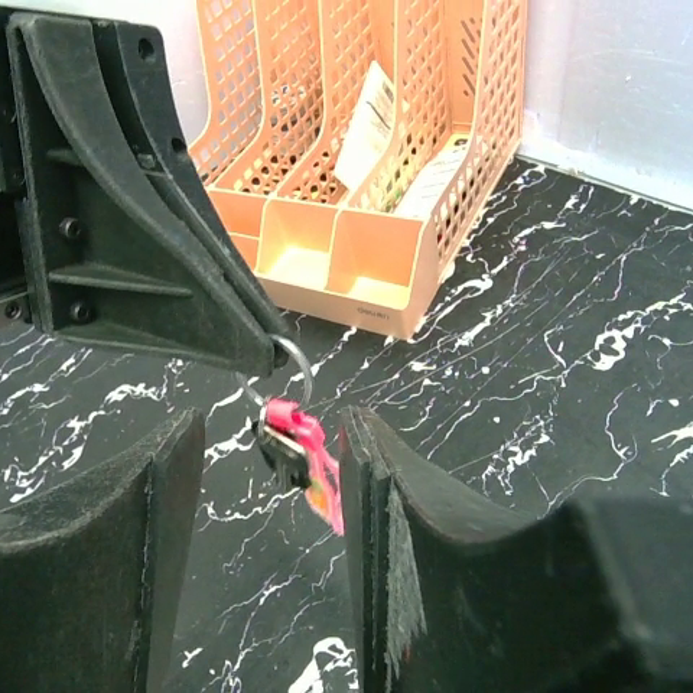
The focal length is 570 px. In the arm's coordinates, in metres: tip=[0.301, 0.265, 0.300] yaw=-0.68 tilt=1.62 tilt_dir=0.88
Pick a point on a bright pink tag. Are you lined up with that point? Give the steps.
Bright pink tag: at (319, 464)
Where the gripper would land if lowered straight down: (404, 673)
Error right in the picture ≈ 0.001 m
Error up in the picture ≈ 0.018 m
Picture right, in the arm's axes = (cos(yaw), sin(yaw)) = (cos(-0.68), sin(-0.68)) = (0.778, -0.629)
Picture up, in the arm's axes = (-sin(yaw), cos(yaw)) = (0.629, 0.778)
Move = error right × picture right + error up × picture up = 0.001 × (0.778, -0.629) + 0.018 × (0.629, 0.778) = (0.012, 0.013) m
Goal = tip + move = (0.301, 0.265) + (0.012, 0.013) = (0.313, 0.278) m
Length of the move = √(0.012² + 0.013²) = 0.018 m
Lined up (within 0.02 m)? 0.018 < 0.02, so yes
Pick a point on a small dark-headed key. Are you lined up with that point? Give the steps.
Small dark-headed key: at (289, 446)
Where the gripper would land if lowered straight down: (404, 673)
Error right in the picture ≈ -0.008 m
Error up in the picture ≈ 0.022 m
Picture right, in the arm's axes = (cos(yaw), sin(yaw)) = (cos(-0.68), sin(-0.68)) = (0.778, -0.629)
Picture up, in the arm's axes = (-sin(yaw), cos(yaw)) = (0.629, 0.778)
Move = error right × picture right + error up × picture up = -0.008 × (0.778, -0.629) + 0.022 × (0.629, 0.778) = (0.008, 0.022) m
Goal = tip + move = (0.301, 0.265) + (0.008, 0.022) = (0.309, 0.287) m
Length of the move = √(0.008² + 0.022²) = 0.023 m
Lined up (within 0.02 m)? 0.023 ≥ 0.02, so no
